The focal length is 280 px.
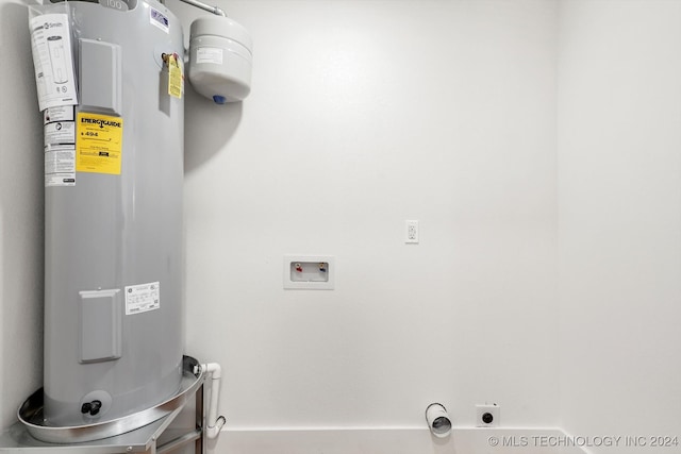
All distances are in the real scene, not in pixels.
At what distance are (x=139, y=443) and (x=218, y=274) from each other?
60 centimetres

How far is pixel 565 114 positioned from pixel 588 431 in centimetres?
135

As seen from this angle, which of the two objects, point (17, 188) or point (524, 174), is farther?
point (524, 174)

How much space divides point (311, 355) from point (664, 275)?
128 centimetres

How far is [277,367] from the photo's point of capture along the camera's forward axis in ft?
4.08

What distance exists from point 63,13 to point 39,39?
0.10 m

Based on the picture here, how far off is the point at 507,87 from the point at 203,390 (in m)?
1.89

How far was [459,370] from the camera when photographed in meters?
1.28

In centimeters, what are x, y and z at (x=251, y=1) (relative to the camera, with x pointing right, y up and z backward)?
(-39, 99, -123)

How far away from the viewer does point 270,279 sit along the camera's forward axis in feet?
4.08

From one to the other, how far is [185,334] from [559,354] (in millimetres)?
1694

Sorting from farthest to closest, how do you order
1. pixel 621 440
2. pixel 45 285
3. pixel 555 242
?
pixel 555 242 → pixel 621 440 → pixel 45 285

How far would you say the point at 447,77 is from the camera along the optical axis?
4.18 ft

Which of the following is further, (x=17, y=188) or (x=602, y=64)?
(x=602, y=64)

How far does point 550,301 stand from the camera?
130 centimetres

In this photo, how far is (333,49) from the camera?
4.12 feet

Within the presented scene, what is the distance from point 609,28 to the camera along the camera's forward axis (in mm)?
1069

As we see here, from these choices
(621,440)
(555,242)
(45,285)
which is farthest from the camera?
(555,242)

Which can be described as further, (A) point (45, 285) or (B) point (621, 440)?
(B) point (621, 440)

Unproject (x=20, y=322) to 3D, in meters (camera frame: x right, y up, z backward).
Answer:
(-0.96, -0.29, -0.84)

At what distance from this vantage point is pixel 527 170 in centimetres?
130

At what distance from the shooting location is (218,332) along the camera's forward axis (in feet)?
4.03

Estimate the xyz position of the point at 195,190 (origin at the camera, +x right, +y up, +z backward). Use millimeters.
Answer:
(-633, 158, -1221)
